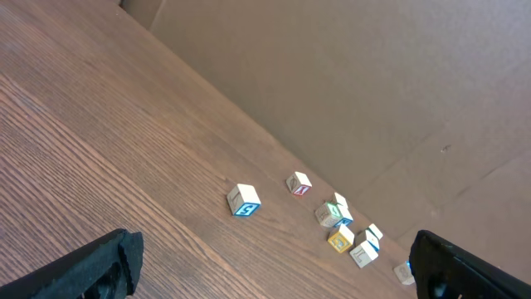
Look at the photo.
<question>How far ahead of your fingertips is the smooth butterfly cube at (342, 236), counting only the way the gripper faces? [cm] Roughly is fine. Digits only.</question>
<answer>27</answer>
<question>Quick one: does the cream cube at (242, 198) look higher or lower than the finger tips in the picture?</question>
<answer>Higher.</answer>
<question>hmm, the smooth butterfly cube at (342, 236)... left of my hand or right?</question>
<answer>right</answer>
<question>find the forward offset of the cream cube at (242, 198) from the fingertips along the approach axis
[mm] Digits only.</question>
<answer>214</answer>
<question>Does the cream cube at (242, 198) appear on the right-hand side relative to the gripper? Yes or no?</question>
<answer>No.</answer>
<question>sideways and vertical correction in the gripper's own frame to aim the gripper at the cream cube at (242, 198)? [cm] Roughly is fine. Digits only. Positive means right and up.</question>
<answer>-3, -14</answer>
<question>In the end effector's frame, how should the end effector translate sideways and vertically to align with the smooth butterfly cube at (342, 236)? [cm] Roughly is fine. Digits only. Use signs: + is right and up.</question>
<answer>12, -25</answer>
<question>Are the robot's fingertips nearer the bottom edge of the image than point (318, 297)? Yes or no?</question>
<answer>No.</answer>
